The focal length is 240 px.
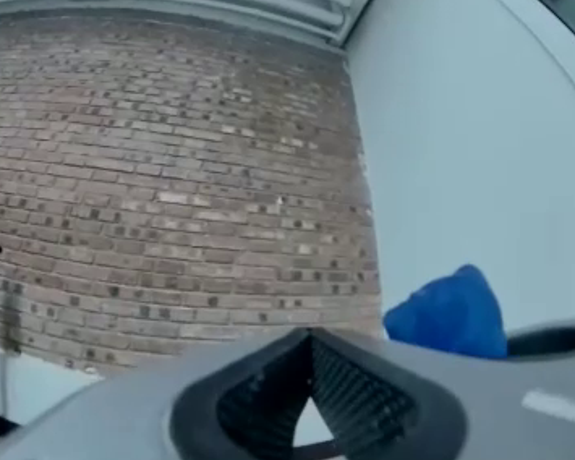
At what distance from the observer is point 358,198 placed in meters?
1.25

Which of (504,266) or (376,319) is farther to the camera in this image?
(376,319)

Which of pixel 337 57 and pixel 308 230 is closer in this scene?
pixel 308 230

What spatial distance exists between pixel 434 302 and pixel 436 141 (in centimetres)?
105.8

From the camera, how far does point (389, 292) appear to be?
42.92 inches

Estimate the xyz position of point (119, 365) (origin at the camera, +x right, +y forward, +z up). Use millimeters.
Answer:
(-598, 726, -493)

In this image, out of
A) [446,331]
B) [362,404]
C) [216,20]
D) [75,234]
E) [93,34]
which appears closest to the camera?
[362,404]

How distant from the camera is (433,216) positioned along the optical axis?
3.003ft

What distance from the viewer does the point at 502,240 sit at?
2.108 ft

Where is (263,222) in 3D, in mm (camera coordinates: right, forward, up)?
(-105, 1051, 31)

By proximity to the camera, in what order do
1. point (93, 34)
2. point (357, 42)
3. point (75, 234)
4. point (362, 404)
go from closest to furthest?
point (362, 404), point (75, 234), point (93, 34), point (357, 42)

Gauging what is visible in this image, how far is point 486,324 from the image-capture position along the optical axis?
0.11 meters

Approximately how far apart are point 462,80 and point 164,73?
57.69 inches

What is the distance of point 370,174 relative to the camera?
130.5 centimetres

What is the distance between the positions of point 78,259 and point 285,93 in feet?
4.36

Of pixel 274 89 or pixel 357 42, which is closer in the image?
pixel 274 89

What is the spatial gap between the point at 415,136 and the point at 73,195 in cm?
153.5

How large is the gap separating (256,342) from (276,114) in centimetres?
132.3

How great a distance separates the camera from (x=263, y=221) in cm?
105.2

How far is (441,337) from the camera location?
4.56 inches

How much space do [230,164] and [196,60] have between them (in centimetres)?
73.4

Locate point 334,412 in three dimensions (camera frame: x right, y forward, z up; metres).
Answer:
(0.019, 0.090, -0.077)

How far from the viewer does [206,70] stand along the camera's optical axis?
3.866ft
